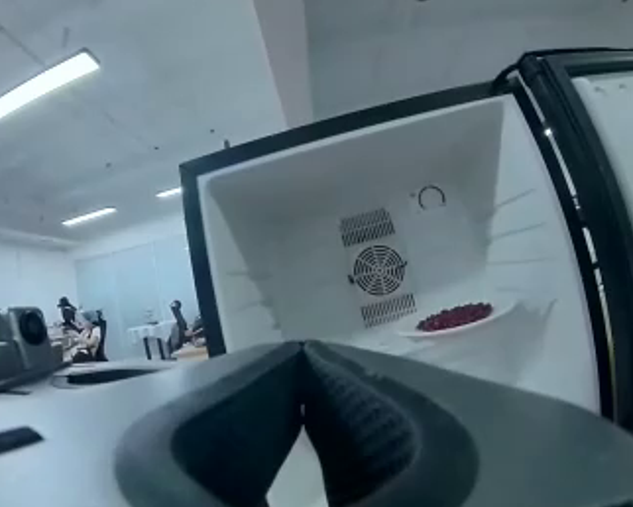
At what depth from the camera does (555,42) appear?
111.44 inches

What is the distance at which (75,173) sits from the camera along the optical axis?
3.604 meters

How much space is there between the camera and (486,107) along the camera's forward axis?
28.1cm

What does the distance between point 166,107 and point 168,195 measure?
2.122 metres

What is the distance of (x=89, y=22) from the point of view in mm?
1642

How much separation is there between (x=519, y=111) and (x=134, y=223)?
5.680 meters

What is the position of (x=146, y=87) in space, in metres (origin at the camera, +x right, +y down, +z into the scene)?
(-1.848, -1.738, 2.591)

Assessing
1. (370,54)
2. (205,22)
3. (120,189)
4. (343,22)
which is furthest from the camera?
(120,189)

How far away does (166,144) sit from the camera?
3660mm

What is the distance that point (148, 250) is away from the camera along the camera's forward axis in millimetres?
4655

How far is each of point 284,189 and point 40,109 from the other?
381.1 centimetres

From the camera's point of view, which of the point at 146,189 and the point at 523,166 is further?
the point at 146,189

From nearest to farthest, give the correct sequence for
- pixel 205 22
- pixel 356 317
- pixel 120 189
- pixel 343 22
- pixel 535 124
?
1. pixel 535 124
2. pixel 356 317
3. pixel 205 22
4. pixel 343 22
5. pixel 120 189

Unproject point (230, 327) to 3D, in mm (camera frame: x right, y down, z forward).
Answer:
(-85, 76, 295)

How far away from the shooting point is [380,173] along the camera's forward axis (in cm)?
41.2

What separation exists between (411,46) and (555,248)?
356.7 centimetres

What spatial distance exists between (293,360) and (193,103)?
3737mm

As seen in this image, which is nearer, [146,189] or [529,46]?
[529,46]

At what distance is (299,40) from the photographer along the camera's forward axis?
117.0 cm

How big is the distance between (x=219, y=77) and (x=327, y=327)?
3263 millimetres

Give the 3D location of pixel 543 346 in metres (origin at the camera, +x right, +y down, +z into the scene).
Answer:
(0.294, 0.131, 0.338)

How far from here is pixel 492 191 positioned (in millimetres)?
367

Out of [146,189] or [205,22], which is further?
[146,189]
